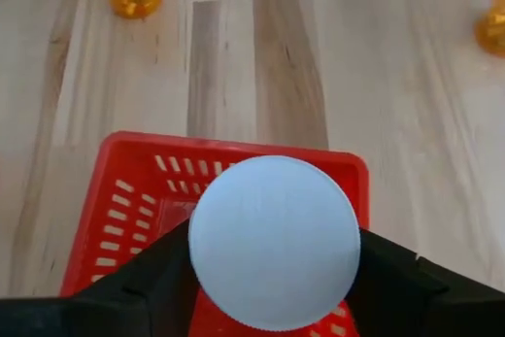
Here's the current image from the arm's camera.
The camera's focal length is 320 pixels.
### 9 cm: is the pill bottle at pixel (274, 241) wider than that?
no

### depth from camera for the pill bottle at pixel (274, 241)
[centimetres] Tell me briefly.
Measured from the camera, the pill bottle at pixel (274, 241) is 8.1 cm away.

